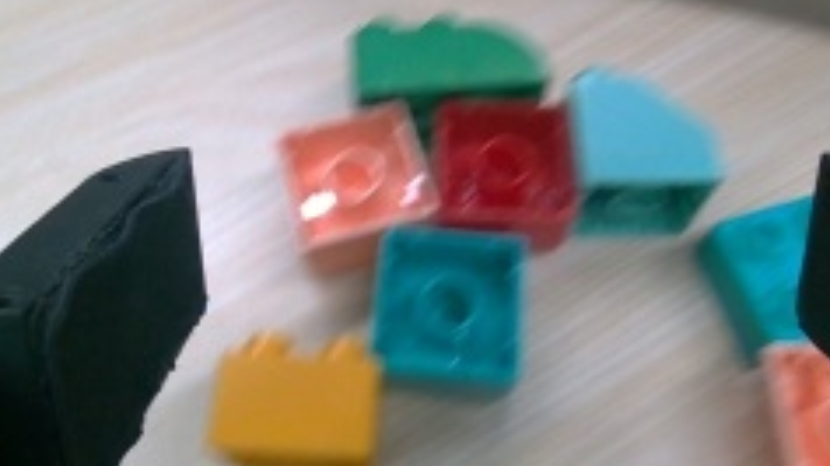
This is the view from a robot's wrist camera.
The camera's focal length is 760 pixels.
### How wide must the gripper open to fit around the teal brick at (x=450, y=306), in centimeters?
3.2 cm

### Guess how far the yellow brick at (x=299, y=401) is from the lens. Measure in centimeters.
15.0 cm

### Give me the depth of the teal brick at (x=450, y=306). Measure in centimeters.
16.9 cm

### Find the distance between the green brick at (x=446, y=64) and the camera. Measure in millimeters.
186 mm

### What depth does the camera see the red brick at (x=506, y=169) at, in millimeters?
186 mm

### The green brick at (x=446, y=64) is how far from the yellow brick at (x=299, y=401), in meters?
0.085 m

